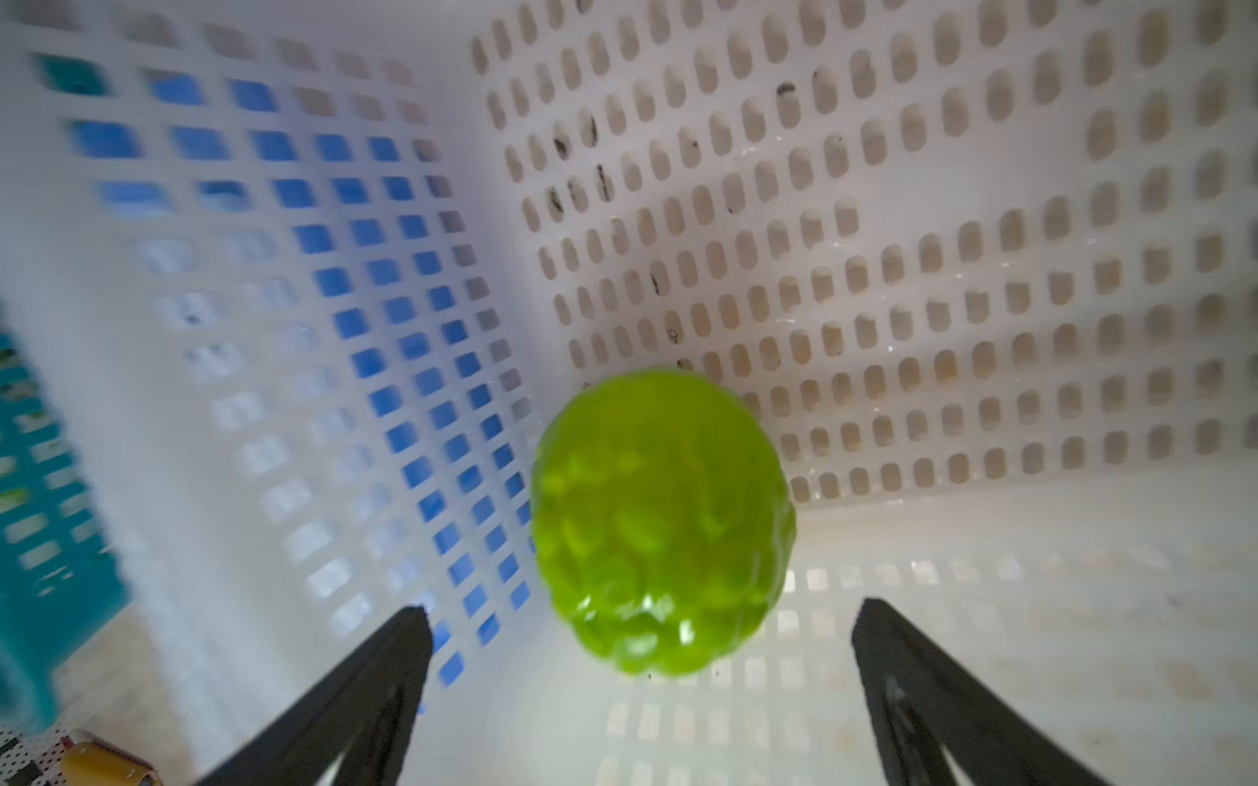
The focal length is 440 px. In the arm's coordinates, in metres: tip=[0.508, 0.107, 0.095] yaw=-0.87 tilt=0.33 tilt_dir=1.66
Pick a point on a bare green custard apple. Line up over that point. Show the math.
Bare green custard apple: pixel (658, 523)
Where the gripper would land: (644, 612)
Offset right in the picture ~ 0.002 m
Offset up in the picture ~ 0.019 m
Picture right, in the arm's axes = (cos(yaw), sin(yaw)) = (cos(-0.87), sin(-0.87)) = (0.645, -0.764)
Picture up, in the arm's axes = (-sin(yaw), cos(yaw)) = (0.764, 0.645)
Move = offset right * picture right + offset up * picture up = 0.002 * (0.645, -0.764) + 0.019 * (0.764, 0.645) = (0.016, 0.011) m
Goal = tip + move = (0.508, 0.107) + (0.016, 0.011) = (0.524, 0.118) m
Length of the move = sqrt(0.016**2 + 0.011**2) = 0.019 m
Lined up already (within 0.02 m)? 0.019 < 0.02, so yes
